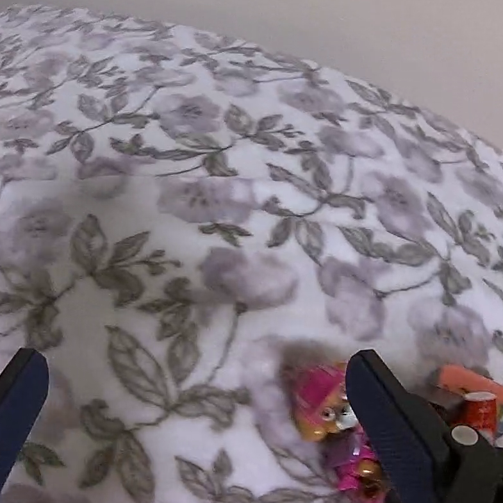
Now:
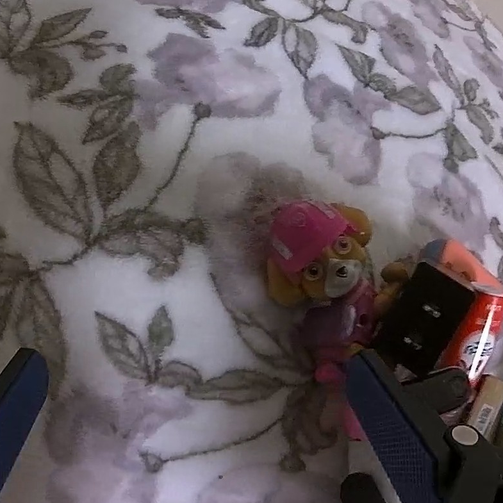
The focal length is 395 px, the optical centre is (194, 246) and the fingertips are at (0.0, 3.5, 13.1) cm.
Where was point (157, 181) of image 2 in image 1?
[213, 363]
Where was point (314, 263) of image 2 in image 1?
[328, 408]
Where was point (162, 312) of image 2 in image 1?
[222, 453]
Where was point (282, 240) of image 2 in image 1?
[305, 395]
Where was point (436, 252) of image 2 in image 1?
[434, 379]
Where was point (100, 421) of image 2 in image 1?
out of view
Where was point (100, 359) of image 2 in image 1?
[180, 487]
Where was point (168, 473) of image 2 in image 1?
out of view
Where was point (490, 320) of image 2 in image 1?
[483, 420]
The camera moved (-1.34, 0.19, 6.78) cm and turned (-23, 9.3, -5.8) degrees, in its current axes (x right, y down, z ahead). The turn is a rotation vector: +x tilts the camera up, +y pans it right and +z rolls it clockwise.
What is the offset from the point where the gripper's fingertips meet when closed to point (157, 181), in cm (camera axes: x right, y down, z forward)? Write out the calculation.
Same point in image 1: (213, 363)
Lens distortion: too large to triangulate
Depth ≈ 15.9 cm
Right of the camera = (x - centre x) × depth / focal length = (157 - 194) × 15.9 / 395 = -1.5 cm
Down from the camera = (y - centre y) × depth / focal length = (181 - 246) × 15.9 / 395 = -2.6 cm
Offset = (right, down, depth) - fingertips = (-1.5, -2.6, 15.9) - (0.0, 3.5, 13.1) = (-1.5, -6.1, 2.8) cm
Would the fingertips close on that exact spot? no
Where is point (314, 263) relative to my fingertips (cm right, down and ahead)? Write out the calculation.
Same point in image 1: (328, 408)
Lens distortion: too large to triangulate
Depth ≈ 13.9 cm
Right of the camera ≈ 4.4 cm
Down from the camera ≈ 0.6 cm
Offset = (right, down, depth) - fingertips = (4.4, 0.6, 13.9) - (0.0, 3.5, 13.1) = (4.4, -2.9, 0.8) cm
Would the fingertips close on that exact spot? no
